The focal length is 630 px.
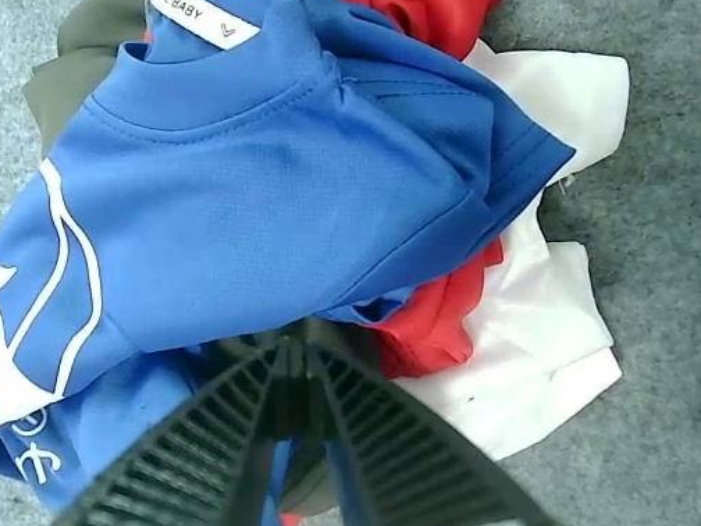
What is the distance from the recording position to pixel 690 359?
0.850ft

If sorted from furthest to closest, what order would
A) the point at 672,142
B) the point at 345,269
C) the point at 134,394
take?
the point at 672,142, the point at 134,394, the point at 345,269

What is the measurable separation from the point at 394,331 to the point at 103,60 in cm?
15.6

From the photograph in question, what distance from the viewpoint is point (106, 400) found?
20.9 cm

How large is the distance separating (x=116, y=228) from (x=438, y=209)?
105mm

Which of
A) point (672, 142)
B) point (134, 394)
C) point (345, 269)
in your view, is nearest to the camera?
point (345, 269)

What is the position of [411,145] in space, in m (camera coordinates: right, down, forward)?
(0.017, -0.033, 0.175)

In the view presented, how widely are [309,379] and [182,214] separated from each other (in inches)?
3.58

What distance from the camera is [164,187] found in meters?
0.195

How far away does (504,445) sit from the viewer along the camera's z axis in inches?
10.55

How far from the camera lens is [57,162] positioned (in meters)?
0.216

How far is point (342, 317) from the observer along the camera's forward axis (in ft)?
0.660

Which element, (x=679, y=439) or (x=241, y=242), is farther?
(x=679, y=439)

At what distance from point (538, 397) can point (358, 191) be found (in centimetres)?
13.2

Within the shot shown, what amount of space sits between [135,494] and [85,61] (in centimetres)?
20.8

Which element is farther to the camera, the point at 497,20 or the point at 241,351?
the point at 497,20

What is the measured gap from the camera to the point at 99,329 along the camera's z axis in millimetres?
202

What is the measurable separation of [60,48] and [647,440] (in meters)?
0.298

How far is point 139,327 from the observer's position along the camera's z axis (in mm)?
197

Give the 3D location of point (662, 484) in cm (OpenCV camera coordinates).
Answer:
(12.8, 9.1, 26.2)

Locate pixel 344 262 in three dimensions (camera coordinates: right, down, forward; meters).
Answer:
(-0.002, 0.000, 0.177)

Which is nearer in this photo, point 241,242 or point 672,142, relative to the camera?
point 241,242

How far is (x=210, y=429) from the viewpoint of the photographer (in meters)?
0.103
